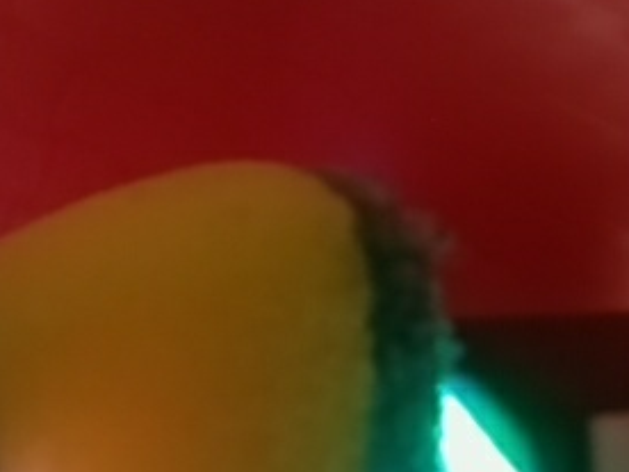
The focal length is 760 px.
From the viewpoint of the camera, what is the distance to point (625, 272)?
0.284ft

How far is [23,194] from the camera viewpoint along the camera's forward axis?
0.275 feet

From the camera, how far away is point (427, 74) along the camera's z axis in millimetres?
79

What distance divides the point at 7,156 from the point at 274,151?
0.03 m

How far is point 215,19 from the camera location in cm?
7.7

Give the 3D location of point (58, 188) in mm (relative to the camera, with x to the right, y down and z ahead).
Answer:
(-29, -5, 84)

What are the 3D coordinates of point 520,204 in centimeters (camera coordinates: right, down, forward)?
(2.2, -0.3, 8.4)

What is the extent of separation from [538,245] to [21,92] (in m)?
0.06

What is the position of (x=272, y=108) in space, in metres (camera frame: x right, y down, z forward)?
(-0.004, -0.014, 0.080)

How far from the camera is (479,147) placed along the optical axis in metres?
0.08

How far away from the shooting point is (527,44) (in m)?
0.08

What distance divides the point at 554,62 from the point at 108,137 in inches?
1.90

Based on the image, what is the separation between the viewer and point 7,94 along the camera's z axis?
8.0 cm

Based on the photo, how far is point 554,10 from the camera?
7.6 cm

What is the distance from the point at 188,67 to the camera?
7.9 centimetres
